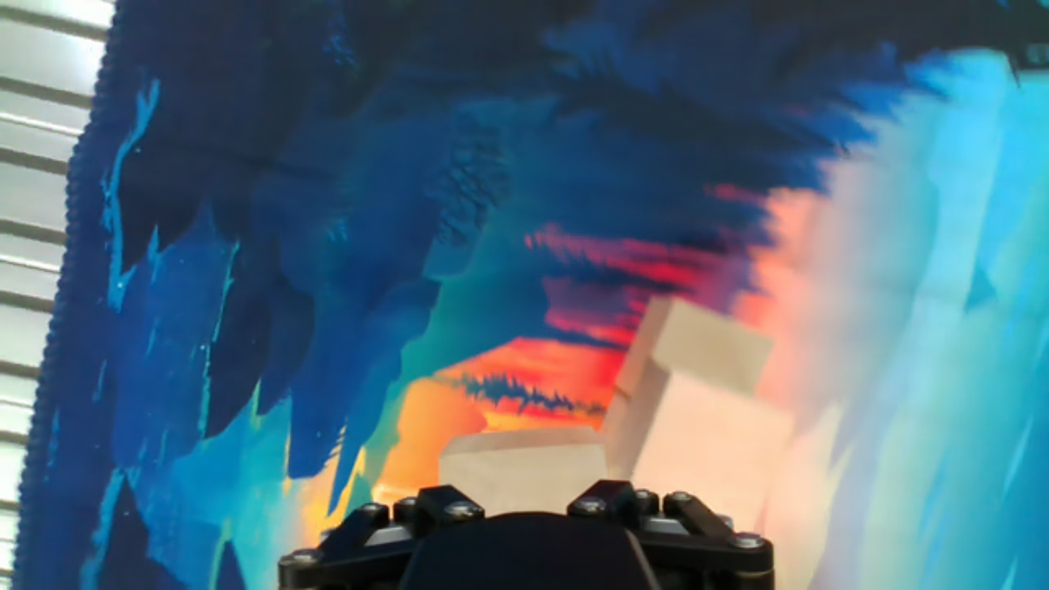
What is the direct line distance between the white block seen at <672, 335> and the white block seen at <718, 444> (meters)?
0.074
